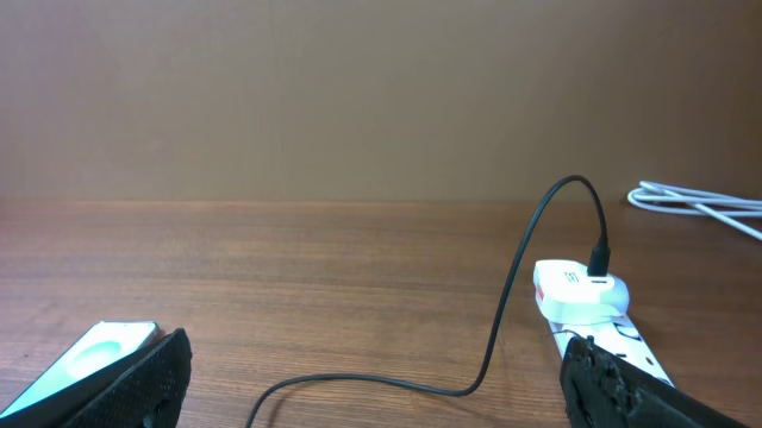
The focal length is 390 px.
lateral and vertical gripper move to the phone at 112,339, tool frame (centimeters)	left by 25.0 / down by 18.6
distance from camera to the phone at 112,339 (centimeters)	35.9
